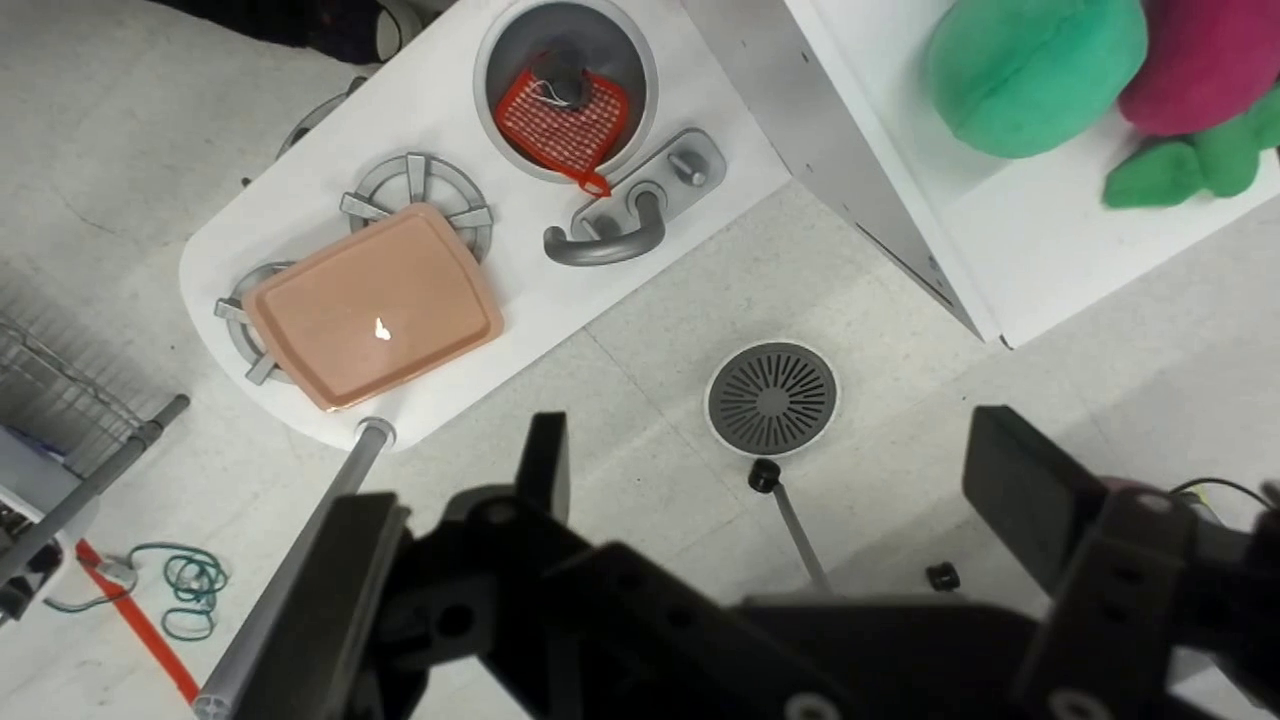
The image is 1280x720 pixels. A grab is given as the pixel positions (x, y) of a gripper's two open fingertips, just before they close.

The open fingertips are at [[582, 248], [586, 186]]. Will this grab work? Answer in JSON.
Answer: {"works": false, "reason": "finger_hits_object"}

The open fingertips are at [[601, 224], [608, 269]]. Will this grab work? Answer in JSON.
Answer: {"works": true}

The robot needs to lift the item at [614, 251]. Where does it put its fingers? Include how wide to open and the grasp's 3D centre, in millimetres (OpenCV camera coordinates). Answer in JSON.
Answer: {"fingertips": [[602, 222], [608, 271]], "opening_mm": 38, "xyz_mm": [-26, -88, 570]}

